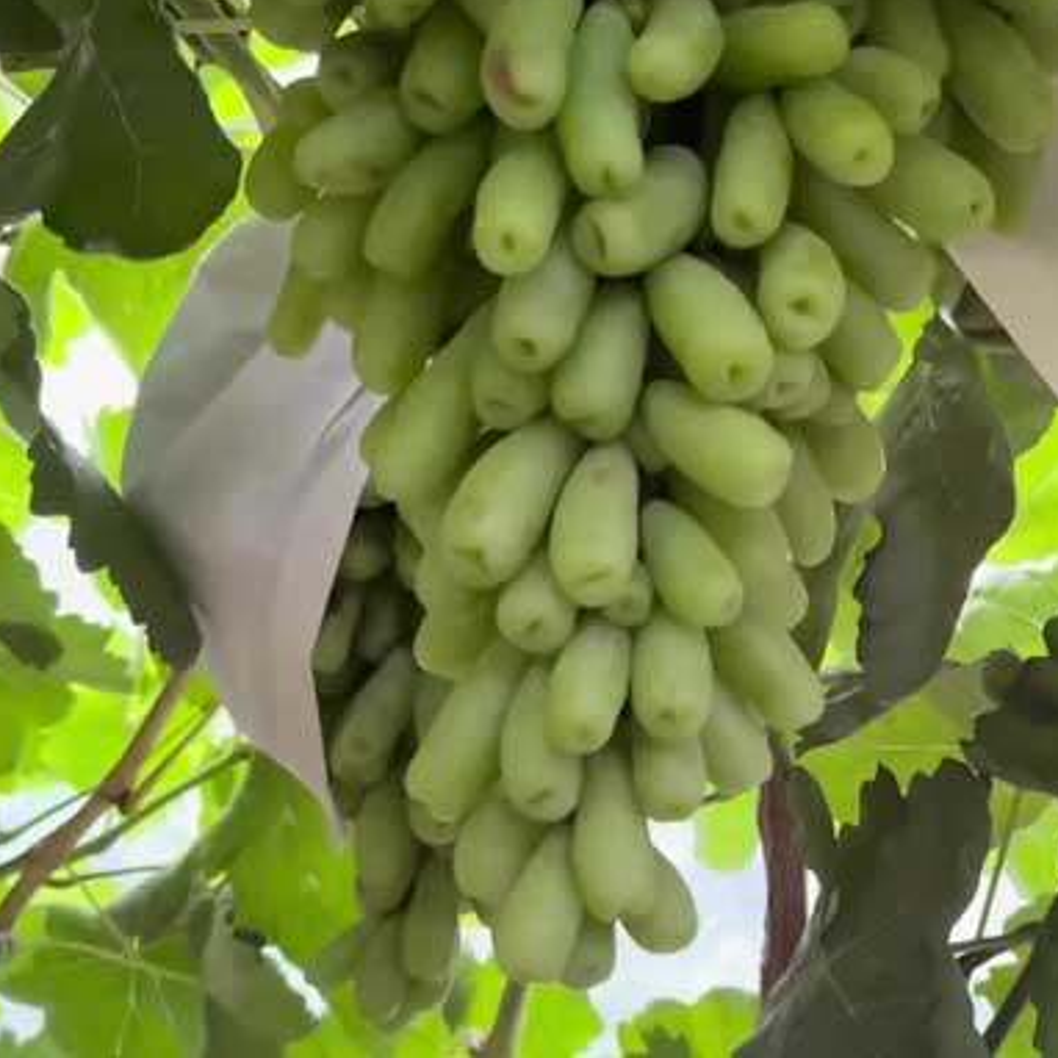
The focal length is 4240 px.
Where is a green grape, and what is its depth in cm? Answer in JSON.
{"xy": [602, 106], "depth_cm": 73.7}
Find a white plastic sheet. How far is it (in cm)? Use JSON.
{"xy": [250, 488], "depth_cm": 93.9}
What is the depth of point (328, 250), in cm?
77.5
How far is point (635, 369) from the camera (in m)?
0.743
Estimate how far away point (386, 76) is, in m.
0.773
